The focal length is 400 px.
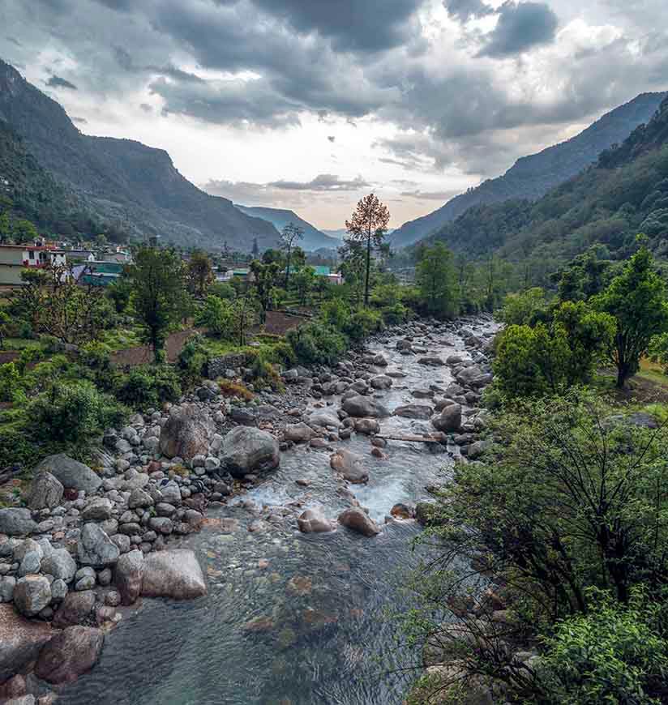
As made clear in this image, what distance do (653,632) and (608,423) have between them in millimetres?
4448

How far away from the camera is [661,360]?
864 inches

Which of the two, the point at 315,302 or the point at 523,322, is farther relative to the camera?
the point at 315,302

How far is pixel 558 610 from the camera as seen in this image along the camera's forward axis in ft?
26.1

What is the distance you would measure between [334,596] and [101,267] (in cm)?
8236

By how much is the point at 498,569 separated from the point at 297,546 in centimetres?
735

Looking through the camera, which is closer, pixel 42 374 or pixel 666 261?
pixel 42 374

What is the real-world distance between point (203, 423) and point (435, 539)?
1153cm

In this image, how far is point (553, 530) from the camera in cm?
810

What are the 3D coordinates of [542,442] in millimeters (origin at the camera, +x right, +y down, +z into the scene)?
(4508, 1952, 8672)

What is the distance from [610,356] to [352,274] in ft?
157

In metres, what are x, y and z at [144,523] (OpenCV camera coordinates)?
(-6.57, 5.95, 13.94)

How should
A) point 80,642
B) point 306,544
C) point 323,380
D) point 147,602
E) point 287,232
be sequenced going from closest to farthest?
1. point 80,642
2. point 147,602
3. point 306,544
4. point 323,380
5. point 287,232

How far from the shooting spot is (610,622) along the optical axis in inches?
225

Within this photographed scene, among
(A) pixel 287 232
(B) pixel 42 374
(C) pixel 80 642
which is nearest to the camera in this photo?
(C) pixel 80 642

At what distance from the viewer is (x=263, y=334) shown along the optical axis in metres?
37.5

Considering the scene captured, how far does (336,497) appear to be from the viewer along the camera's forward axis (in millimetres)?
17172

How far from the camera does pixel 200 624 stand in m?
10.9

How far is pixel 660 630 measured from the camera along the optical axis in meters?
5.97

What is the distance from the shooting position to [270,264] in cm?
4541

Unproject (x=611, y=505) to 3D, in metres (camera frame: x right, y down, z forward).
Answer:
(5.31, 2.92, 7.68)

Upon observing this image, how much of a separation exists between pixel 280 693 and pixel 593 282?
41.9 metres
